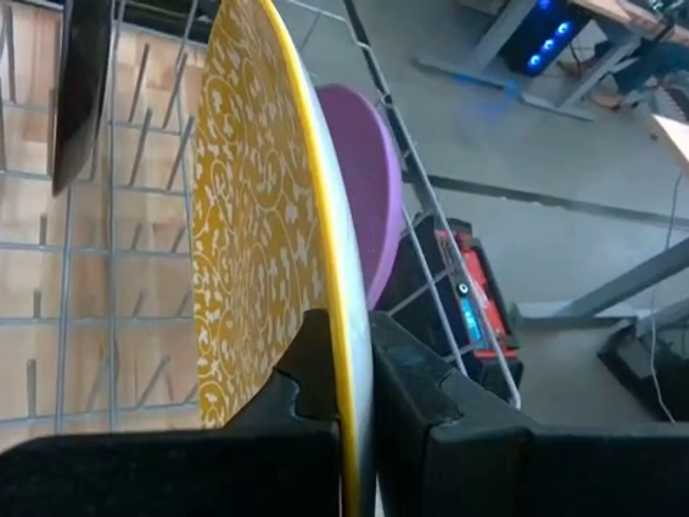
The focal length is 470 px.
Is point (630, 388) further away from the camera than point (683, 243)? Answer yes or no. yes
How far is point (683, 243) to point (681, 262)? 0.06 metres
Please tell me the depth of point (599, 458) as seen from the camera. 0.04 metres
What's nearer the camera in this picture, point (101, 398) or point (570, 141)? point (101, 398)
